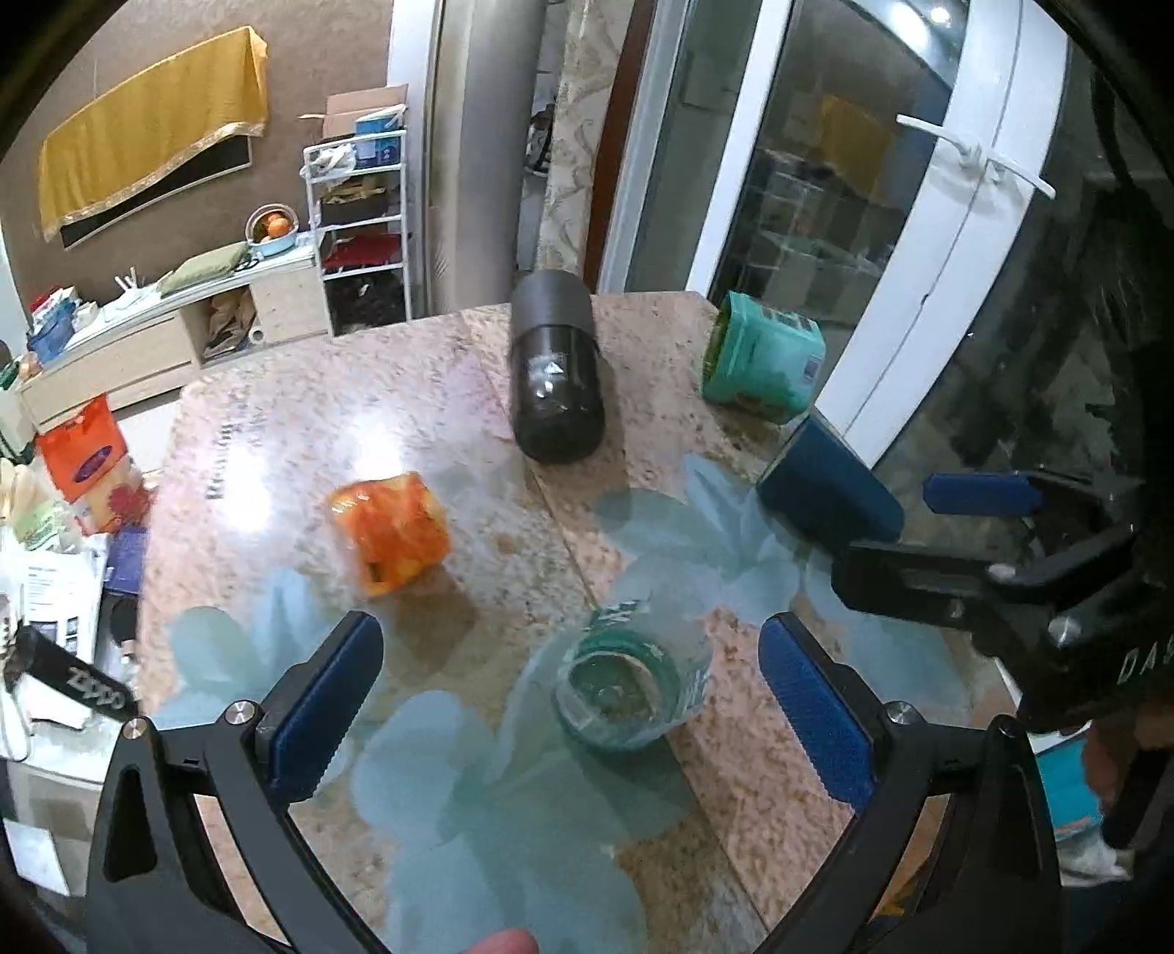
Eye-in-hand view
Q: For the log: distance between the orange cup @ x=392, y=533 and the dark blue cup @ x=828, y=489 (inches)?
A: approximately 11.4 inches
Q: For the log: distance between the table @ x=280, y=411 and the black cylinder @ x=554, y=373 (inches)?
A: approximately 9.9 inches
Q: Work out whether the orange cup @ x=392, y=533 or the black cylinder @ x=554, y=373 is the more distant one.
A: the black cylinder
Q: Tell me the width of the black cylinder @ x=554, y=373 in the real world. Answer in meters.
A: approximately 0.066 meters
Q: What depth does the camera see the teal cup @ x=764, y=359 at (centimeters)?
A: approximately 35.0 centimeters
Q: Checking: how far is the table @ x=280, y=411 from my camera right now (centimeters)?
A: approximately 33.5 centimeters
